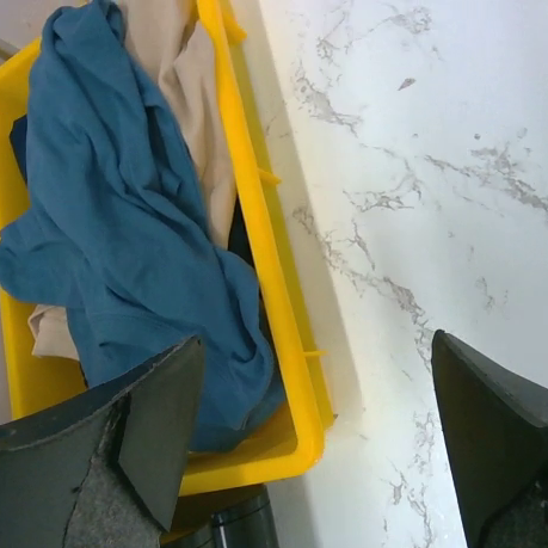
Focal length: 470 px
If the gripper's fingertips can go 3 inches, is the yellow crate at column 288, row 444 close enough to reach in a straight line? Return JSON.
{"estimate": false}
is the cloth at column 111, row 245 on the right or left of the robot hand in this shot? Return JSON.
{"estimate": "left"}
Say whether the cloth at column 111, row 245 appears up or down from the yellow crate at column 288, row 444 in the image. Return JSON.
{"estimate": "up"}
